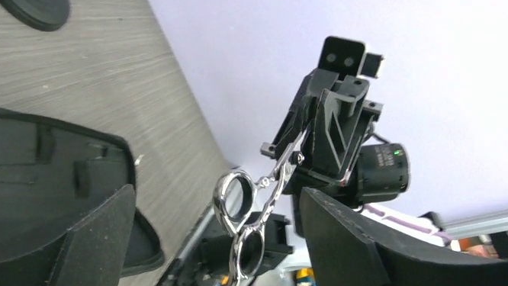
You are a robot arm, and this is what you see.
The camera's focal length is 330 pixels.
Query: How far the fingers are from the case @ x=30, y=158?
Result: Distance from the fingertips to the case @ x=30, y=158: 26.7 cm.
